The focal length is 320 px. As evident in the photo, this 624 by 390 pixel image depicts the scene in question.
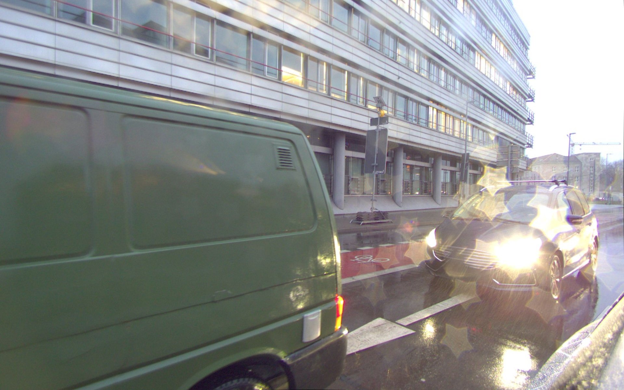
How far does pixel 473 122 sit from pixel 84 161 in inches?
1278

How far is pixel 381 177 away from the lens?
67.6 feet

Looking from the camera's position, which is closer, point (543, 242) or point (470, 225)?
point (543, 242)

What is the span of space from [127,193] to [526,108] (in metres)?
50.7

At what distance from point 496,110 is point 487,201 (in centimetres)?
3177

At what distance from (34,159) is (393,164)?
21.8 m

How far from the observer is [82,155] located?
1187 millimetres

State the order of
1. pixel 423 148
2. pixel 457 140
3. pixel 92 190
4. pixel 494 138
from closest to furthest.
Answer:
pixel 92 190 < pixel 423 148 < pixel 457 140 < pixel 494 138

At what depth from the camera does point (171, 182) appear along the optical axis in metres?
1.24

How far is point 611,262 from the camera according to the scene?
724cm

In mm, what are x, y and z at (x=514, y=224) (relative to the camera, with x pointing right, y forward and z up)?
(3110, 4854, -484)

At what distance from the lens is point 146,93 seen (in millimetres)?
1348

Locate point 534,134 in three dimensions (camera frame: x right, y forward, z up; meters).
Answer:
(32.18, 45.85, 7.80)

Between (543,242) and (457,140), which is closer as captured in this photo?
(543,242)

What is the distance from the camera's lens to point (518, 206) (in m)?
7.55

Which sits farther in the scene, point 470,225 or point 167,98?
point 470,225

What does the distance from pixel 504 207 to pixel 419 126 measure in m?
15.8

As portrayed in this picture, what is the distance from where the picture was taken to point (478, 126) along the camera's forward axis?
29.7m

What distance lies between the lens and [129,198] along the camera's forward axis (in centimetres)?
126

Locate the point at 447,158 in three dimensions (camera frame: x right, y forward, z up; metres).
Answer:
(11.99, 27.76, 2.74)

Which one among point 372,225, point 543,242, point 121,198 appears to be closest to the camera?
point 121,198

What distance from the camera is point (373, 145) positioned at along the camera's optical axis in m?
15.2

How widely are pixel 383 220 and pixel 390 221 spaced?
0.73m
